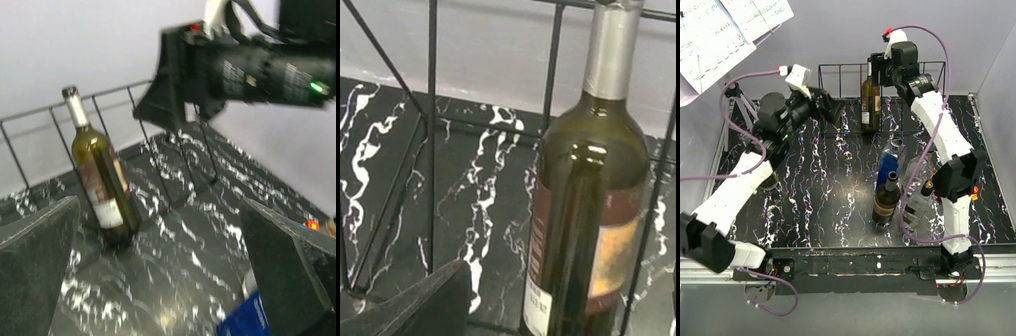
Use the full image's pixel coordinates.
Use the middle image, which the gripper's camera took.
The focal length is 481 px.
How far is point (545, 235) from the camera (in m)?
0.326
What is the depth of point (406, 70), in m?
0.508
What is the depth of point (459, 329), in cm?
13.5
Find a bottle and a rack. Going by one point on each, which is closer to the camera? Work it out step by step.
Bottle: at (581, 216), depth ~ 30.6 cm
Rack: at (433, 94), depth ~ 34.4 cm
Compare the depths: 30.6 < 34.4
Closer: bottle
